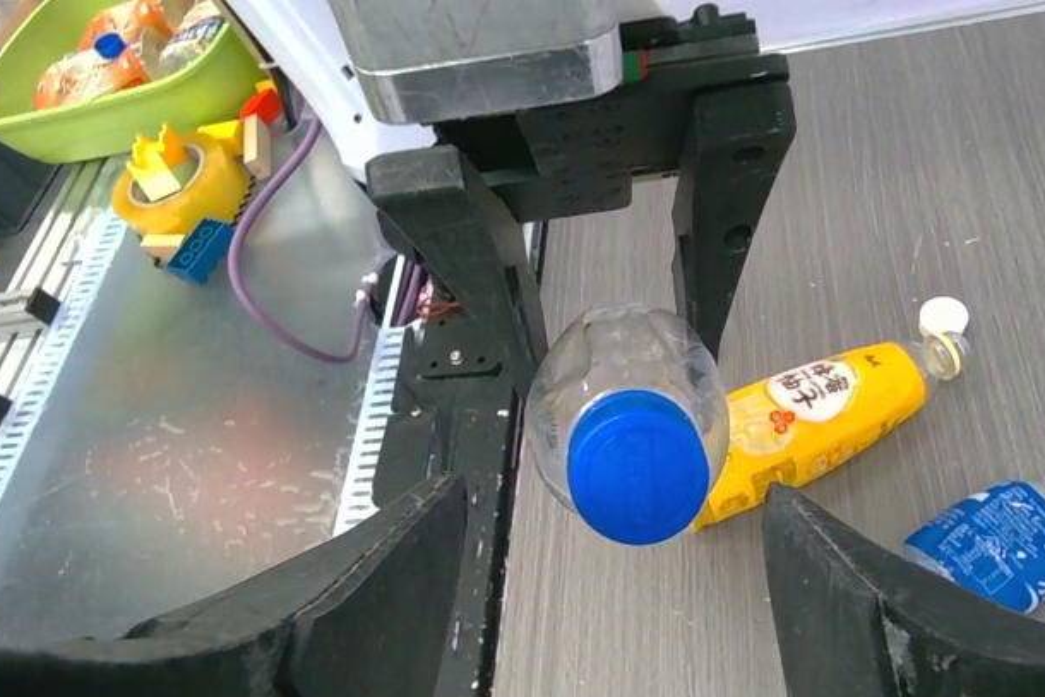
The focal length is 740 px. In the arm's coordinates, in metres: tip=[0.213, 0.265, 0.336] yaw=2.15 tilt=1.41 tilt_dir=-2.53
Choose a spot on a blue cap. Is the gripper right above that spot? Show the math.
Blue cap: at (638, 466)
Spot straight below the gripper: (609, 496)
Offset right in the picture ≈ 0.007 m
Offset up in the picture ≈ 0.005 m
Picture right, in the arm's axes = (cos(yaw), sin(yaw)) = (cos(2.15), sin(2.15)) = (-0.547, 0.837)
Picture up, in the arm's axes = (-sin(yaw), cos(yaw)) = (-0.837, -0.547)
Move = offset right × picture right + offset up × picture up = 0.007 × (-0.547, 0.837) + 0.005 × (-0.837, -0.547) = (-0.008, 0.003) m
Goal = tip + move = (0.213, 0.265) + (-0.008, 0.003) = (0.205, 0.268) m
Distance to move = √((-0.008)² + 0.003²) = 0.009 m
Lined up (within 0.02 m)? 0.009 < 0.02, so yes
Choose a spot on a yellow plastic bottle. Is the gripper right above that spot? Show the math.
Yellow plastic bottle: at (809, 415)
Spot straight below the gripper: (609, 496)
Offset right in the picture ≈ 0.065 m
Offset up in the picture ≈ 0.163 m
Picture right, in the arm's axes = (cos(yaw), sin(yaw)) = (cos(2.15), sin(2.15)) = (-0.547, 0.837)
Picture up, in the arm's axes = (-sin(yaw), cos(yaw)) = (-0.837, -0.547)
Move = offset right × picture right + offset up × picture up = 0.065 × (-0.547, 0.837) + 0.163 × (-0.837, -0.547) = (-0.172, -0.035) m
Goal = tip + move = (0.213, 0.265) + (-0.172, -0.035) = (0.041, 0.230) m
Distance to move = √((-0.172)² + (-0.035)²) = 0.176 m
Lined up (within 0.02 m)? 0.176 ≥ 0.02, so no
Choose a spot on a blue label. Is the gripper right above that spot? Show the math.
Blue label: at (1001, 540)
Spot straight below the gripper: (609, 496)
Offset right in the picture ≈ 0.152 m
Offset up in the picture ≈ 0.075 m (as if seen from straight overhead; perspective puts the point's pixel below the landing spot)
Picture right, in the arm's axes = (cos(yaw), sin(yaw)) = (cos(2.15), sin(2.15)) = (-0.547, 0.837)
Picture up, in the arm's axes = (-sin(yaw), cos(yaw)) = (-0.837, -0.547)
Move = offset right × picture right + offset up × picture up = 0.152 × (-0.547, 0.837) + 0.075 × (-0.837, -0.547) = (-0.146, 0.086) m
Goal = tip + move = (0.213, 0.265) + (-0.146, 0.086) = (0.067, 0.351) m
Distance to move = √((-0.146)² + 0.086²) = 0.169 m
Lined up (within 0.02 m)? 0.169 ≥ 0.02, so no
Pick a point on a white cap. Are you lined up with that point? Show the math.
White cap: at (944, 312)
Spot straight below the gripper: (609, 496)
Offset right in the picture ≈ 0.166 m
Offset up in the picture ≈ 0.251 m
Picture right, in the arm's axes = (cos(yaw), sin(yaw)) = (cos(2.15), sin(2.15)) = (-0.547, 0.837)
Picture up, in the arm's axes = (-sin(yaw), cos(yaw)) = (-0.837, -0.547)
Move = offset right × picture right + offset up × picture up = 0.166 × (-0.547, 0.837) + 0.251 × (-0.837, -0.547) = (-0.301, 0.002) m
Goal = tip + move = (0.213, 0.265) + (-0.301, 0.002) = (-0.088, 0.267) m
Distance to move = √((-0.301)² + 0.002²) = 0.301 m
Lined up (within 0.02 m)? 0.301 ≥ 0.02, so no
